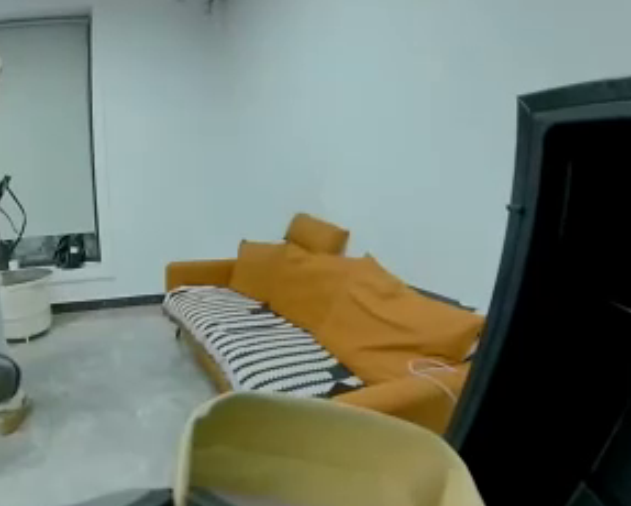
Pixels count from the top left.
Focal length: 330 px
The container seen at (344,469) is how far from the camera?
Roughly 0.15 metres
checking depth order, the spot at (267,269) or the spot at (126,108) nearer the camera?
The spot at (267,269)
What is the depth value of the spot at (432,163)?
Roughly 1.24 metres
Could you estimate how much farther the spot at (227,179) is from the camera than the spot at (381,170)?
Roughly 1.14 metres
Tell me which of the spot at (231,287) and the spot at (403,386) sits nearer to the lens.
The spot at (403,386)
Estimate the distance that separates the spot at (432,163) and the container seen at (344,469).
Roughly 1.23 metres
